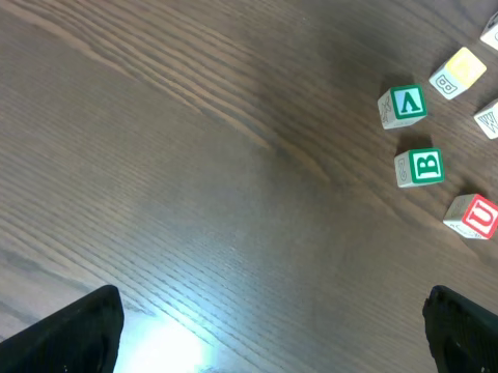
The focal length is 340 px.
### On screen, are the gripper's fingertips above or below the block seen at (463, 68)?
In the picture, the gripper's fingertips are below the block seen at (463, 68).

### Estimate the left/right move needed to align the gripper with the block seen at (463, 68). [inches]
My estimate is 7.0 in right.

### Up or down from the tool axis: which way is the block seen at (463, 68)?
You'd move up.

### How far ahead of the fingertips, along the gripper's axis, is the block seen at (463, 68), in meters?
I'd say 0.254 m.

